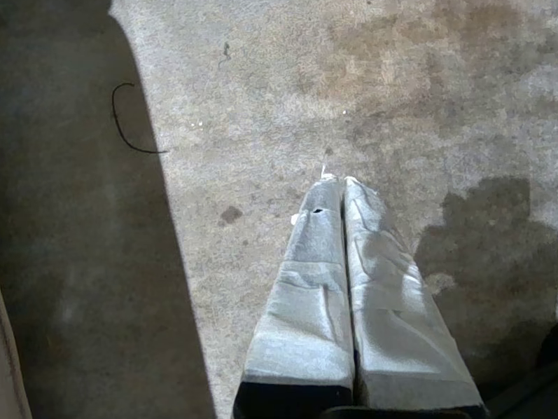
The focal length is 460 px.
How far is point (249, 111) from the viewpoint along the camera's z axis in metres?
0.53

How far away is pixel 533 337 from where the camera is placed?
1.758ft

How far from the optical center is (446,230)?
0.53 meters

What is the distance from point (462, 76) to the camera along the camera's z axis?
51.5 cm

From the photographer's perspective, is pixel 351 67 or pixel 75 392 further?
pixel 75 392

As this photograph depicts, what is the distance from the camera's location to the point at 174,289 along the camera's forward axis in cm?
55.3

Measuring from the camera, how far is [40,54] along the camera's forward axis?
21.22 inches

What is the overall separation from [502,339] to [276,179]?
1.106 ft

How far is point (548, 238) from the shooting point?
52.5 cm

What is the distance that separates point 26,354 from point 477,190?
0.58m

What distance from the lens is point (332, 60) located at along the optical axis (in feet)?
1.71

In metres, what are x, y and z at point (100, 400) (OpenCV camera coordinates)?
(-0.223, 0.239, 0.569)

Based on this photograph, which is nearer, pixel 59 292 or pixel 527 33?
pixel 527 33

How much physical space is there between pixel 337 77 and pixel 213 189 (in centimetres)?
19.5

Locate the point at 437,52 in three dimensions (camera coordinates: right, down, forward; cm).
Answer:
(18.2, -18.0, 51.4)

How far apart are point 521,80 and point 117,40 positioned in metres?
0.47

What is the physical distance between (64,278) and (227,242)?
8.05 inches

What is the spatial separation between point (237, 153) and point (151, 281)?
18.7 cm

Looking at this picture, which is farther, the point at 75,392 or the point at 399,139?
the point at 75,392

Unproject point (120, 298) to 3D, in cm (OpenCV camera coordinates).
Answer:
(-19.4, 10.9, 55.8)

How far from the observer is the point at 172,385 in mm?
563
